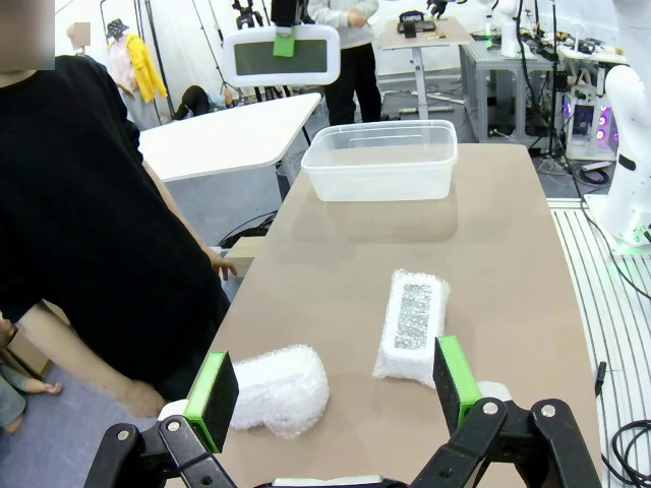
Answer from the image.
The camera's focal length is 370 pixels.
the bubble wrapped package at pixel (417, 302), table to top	6 centimetres
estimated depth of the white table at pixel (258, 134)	122 centimetres
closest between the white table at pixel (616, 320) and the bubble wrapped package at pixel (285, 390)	the bubble wrapped package
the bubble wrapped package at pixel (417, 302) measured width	8 centimetres
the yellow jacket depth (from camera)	331 centimetres
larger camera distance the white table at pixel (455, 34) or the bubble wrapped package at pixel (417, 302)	the white table
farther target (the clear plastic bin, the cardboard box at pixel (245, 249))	the cardboard box
